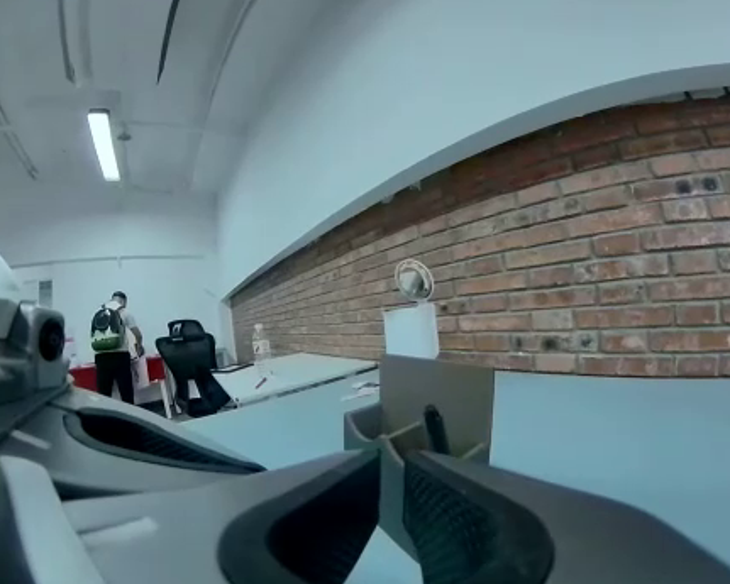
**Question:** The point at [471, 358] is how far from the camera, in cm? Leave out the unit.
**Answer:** 72.3

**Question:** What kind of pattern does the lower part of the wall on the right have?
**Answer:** It has rows of reddish-brown bricks with visible mortar lines between them.

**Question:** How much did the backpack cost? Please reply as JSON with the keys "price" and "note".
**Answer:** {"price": null, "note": "The photo can't show what the backpack cost."}

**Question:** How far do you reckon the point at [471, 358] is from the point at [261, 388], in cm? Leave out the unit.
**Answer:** 70.3

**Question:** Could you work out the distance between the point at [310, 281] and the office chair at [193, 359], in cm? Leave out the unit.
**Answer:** 109.5

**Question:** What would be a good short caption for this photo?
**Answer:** Robot gripper in a white office

